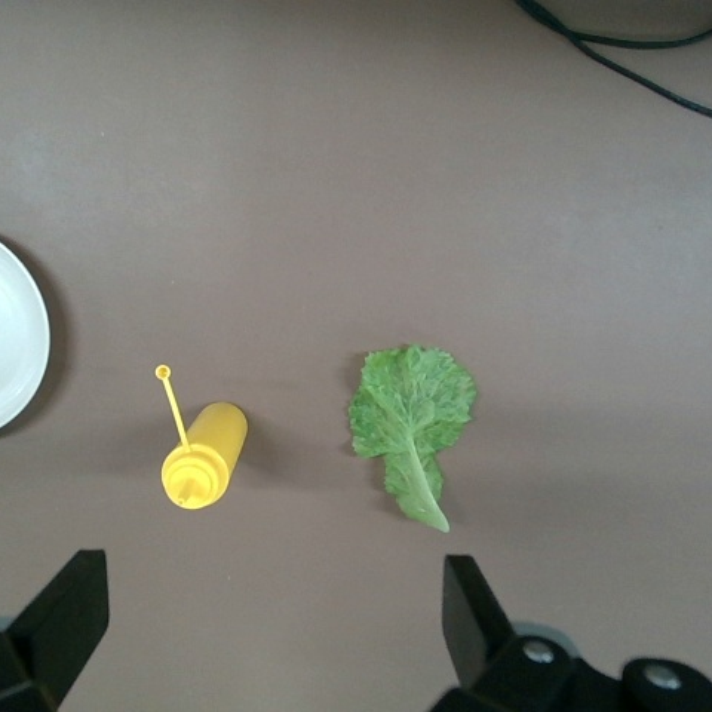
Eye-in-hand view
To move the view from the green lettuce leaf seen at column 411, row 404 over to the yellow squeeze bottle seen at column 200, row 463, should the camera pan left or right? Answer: left
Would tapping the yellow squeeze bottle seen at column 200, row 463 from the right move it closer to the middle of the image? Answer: no
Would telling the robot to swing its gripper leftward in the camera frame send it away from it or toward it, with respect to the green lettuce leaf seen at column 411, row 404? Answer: away from it
